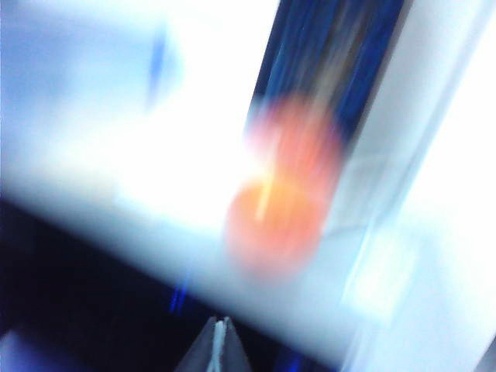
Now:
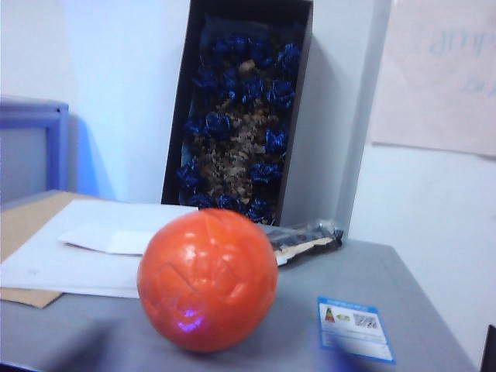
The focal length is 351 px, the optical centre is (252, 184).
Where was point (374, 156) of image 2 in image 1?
[444, 137]
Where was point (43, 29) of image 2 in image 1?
out of view
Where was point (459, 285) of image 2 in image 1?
out of view
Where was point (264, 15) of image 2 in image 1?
out of view
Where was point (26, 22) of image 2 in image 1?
out of view
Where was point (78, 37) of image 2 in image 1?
out of view
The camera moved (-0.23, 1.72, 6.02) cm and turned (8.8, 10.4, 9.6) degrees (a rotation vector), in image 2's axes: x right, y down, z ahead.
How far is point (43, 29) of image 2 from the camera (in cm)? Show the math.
In image 1: out of view, so can't triangulate
Depth by eye ≈ 76.2 cm
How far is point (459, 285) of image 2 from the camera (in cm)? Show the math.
In image 1: out of view, so can't triangulate
Depth by eye ≈ 53.5 cm
